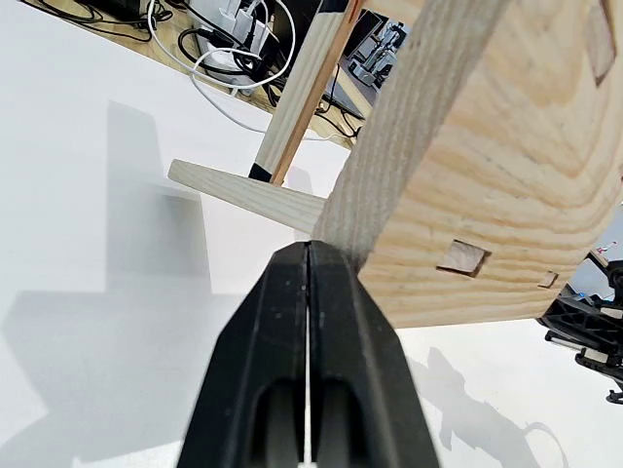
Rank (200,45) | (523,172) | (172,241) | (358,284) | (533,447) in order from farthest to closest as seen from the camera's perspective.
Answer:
(200,45) → (533,447) → (172,241) → (523,172) → (358,284)

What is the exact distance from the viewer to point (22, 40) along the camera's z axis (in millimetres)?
271

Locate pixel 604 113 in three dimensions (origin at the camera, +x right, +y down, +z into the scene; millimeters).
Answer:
(115, -50, 114)

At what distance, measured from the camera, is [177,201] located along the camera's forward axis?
26.7 cm

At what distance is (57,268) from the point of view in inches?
7.03

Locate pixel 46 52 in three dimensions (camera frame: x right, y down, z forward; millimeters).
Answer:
(-256, -183, 281)

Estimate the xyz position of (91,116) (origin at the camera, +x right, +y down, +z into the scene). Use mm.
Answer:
(-198, -113, 268)

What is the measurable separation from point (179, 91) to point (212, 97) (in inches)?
1.96

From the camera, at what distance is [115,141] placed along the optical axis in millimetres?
267

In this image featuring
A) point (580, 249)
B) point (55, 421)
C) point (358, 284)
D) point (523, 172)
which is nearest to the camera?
point (358, 284)

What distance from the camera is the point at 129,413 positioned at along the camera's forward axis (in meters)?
0.16

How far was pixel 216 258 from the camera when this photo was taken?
254 millimetres

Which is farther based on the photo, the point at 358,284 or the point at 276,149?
the point at 276,149

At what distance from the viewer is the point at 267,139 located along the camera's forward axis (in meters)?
0.21

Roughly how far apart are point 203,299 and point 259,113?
14.30 inches

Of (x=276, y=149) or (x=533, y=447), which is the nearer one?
(x=276, y=149)

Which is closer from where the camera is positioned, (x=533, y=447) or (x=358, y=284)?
(x=358, y=284)

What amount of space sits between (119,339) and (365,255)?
16.5cm

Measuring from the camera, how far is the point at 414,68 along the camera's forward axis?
87 mm

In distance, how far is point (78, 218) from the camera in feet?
0.67

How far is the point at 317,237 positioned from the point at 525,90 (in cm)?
7.9

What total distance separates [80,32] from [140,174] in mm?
222

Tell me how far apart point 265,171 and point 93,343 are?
0.480ft
